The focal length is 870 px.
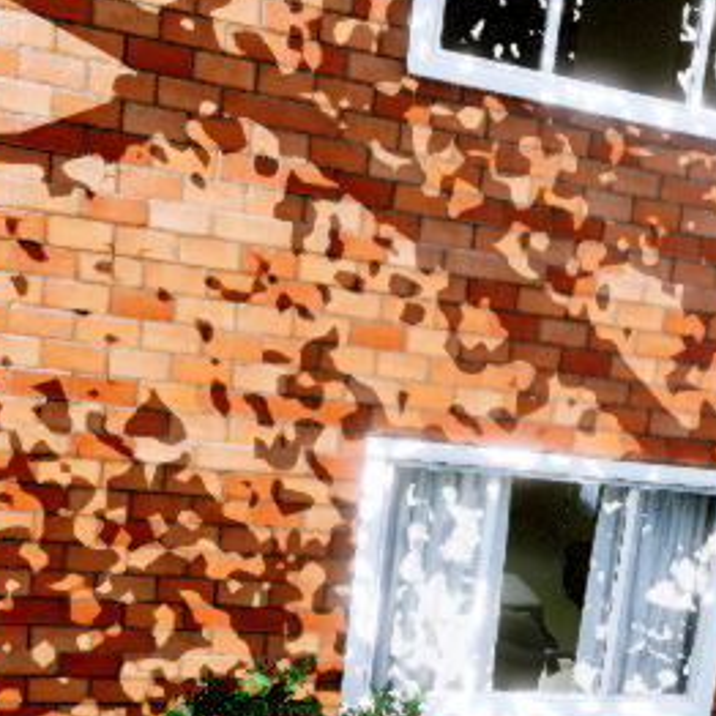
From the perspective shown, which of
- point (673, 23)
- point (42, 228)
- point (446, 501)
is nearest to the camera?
point (42, 228)

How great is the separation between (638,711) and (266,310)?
278cm

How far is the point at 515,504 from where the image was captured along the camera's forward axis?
13288 mm

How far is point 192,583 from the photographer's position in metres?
4.12

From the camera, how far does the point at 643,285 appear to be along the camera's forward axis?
4.18 metres

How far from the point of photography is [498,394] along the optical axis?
4162mm

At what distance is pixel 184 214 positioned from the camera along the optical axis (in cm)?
404

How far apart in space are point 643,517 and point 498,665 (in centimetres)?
154

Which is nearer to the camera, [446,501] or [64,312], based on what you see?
[64,312]

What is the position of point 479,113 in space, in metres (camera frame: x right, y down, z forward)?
(0.58, -1.07, 4.10)

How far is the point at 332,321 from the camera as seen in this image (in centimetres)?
410

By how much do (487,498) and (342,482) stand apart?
703 millimetres

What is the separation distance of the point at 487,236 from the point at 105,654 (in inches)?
102

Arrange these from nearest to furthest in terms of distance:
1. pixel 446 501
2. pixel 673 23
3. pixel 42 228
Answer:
1. pixel 42 228
2. pixel 446 501
3. pixel 673 23

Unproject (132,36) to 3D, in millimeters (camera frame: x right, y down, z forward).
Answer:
(-845, -1247, 4004)

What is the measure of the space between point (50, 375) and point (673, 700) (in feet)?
11.2

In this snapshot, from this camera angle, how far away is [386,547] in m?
4.32

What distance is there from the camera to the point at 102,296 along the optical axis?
404 centimetres

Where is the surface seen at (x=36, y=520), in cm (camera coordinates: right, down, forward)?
(-134, 74, 406)

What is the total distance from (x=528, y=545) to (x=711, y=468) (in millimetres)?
7080

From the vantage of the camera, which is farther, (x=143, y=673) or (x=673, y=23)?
(x=673, y=23)

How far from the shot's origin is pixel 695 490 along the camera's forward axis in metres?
4.25

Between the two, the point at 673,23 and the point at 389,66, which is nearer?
the point at 389,66
